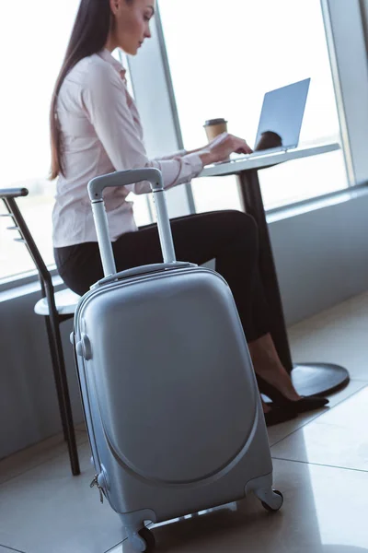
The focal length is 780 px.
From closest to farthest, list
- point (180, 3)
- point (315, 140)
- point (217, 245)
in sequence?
point (217, 245) → point (180, 3) → point (315, 140)

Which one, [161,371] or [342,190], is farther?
[342,190]

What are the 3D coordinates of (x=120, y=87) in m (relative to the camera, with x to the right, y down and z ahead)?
(-0.16, -0.48, 1.99)

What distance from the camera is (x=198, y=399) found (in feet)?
4.75

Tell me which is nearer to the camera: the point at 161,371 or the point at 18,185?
the point at 161,371

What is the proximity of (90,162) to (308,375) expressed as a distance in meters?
0.95

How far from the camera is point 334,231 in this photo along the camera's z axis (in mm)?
3518

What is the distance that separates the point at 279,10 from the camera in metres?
3.58

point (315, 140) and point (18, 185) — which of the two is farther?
point (315, 140)

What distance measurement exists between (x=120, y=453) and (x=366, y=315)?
1.87 meters

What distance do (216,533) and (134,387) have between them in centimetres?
35

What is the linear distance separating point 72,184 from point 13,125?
24.9 inches

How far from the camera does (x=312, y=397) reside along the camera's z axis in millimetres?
2152

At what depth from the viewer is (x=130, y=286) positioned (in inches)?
58.0

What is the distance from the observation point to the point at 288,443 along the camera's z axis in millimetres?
1924

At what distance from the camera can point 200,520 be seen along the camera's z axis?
1.59m

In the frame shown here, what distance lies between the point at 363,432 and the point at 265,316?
0.43m

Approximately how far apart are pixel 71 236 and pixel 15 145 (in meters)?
0.67

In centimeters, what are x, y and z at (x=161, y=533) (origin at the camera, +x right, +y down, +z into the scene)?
(-5, 52, 156)

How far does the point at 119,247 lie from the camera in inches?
78.9

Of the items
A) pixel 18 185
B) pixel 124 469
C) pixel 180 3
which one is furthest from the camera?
pixel 180 3

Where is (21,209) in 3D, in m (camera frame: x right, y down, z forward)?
(-0.55, -0.22, 2.62)

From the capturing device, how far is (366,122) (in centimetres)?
388
